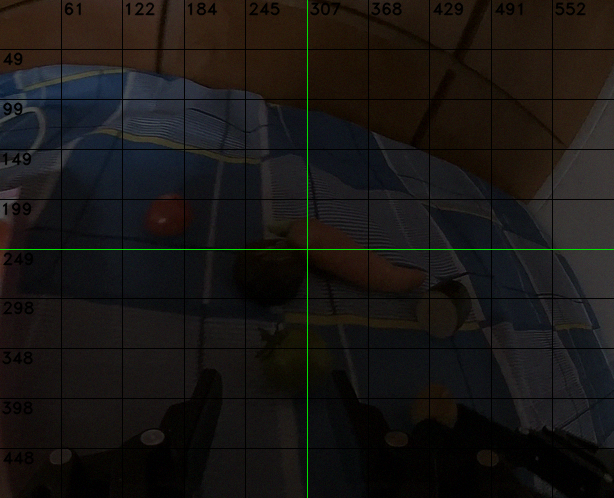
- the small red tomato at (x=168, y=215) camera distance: 177 mm.
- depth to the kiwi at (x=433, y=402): 135 mm.
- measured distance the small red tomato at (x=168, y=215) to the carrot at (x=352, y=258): 117 mm.
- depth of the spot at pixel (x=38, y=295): 123 mm.
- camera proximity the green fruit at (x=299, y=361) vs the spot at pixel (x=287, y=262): The green fruit at (x=299, y=361).
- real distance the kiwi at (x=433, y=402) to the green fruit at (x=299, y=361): 73 mm.
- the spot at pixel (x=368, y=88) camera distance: 400 mm.
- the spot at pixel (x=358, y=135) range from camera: 387 mm.
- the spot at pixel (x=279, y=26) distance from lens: 319 mm.
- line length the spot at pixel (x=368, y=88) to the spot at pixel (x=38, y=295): 440 mm.
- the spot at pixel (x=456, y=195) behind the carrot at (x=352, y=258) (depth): 181 mm.
